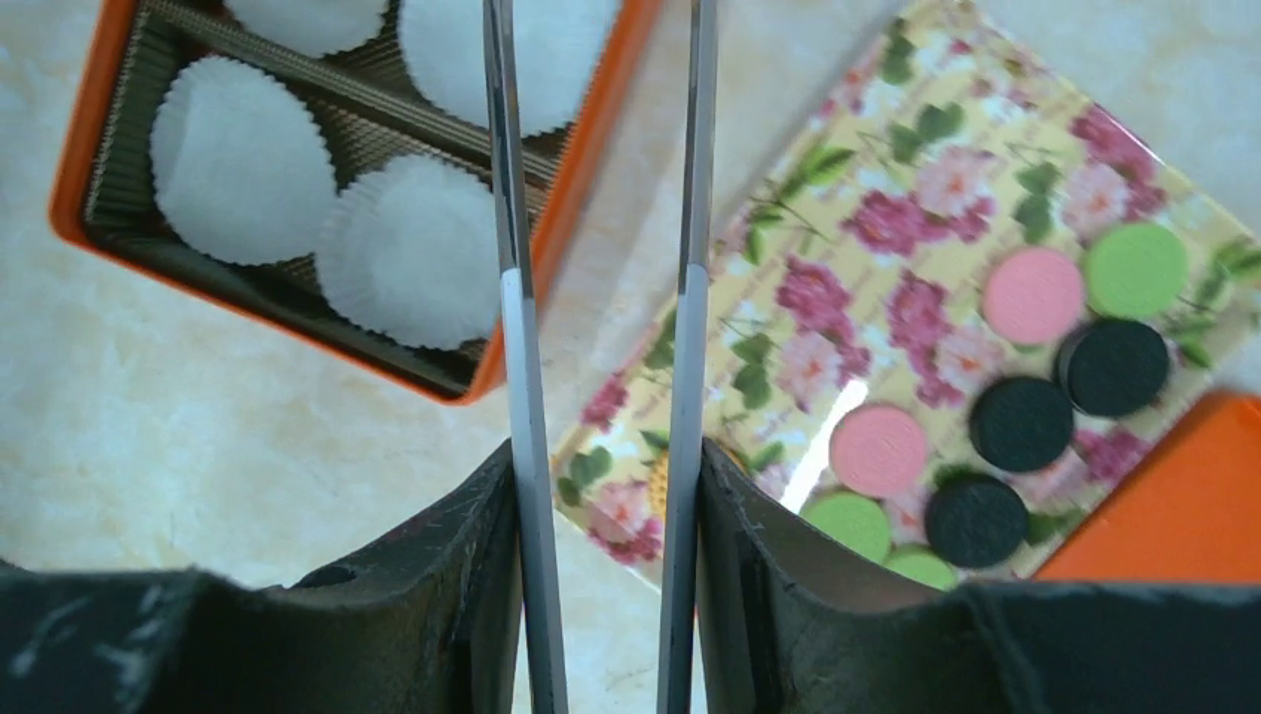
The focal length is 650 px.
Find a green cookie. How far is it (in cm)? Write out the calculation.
Pixel: (1136, 268)
Opposite edges: (1083, 270), (1188, 270)
Apparent span = 1188 - 1083 = 105 px
True span ≈ 4.6 cm
Distance = focal length · true span / apparent span = 650 · 4.6 / 105 = 28.5 cm
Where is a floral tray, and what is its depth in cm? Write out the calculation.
Pixel: (956, 162)
Opposite edges: (774, 167), (1132, 466)
Apparent span = √((1132 - 774)² + (466 - 167)²) = 466 px
True span ≈ 21.7 cm
Distance = focal length · true span / apparent span = 650 · 21.7 / 466 = 30.3 cm
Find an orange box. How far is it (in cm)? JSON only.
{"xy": [479, 380], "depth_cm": 26.7}
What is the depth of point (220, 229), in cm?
31.1
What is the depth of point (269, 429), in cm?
33.6
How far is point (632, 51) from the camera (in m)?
0.274
